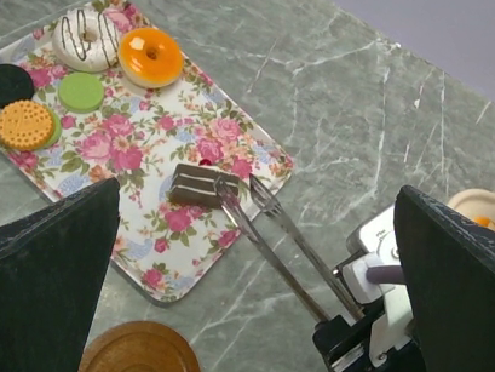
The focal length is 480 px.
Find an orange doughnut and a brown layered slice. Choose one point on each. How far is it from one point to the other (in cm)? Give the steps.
Orange doughnut: pixel (150, 56), depth ≈ 51.6 cm
Brown layered slice: pixel (194, 182), depth ≈ 47.2 cm
Difference across the image ≈ 14.4 cm
Depth difference = 51.6 - 47.2 = 4.4 cm
Total distance = √(difference across the image² + depth difference²) = √(14.4² + 4.4²) = 15.1 cm
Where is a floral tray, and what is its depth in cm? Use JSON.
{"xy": [143, 131], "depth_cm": 49.8}
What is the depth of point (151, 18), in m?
0.568
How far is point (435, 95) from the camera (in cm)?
70.4
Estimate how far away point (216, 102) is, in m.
0.547
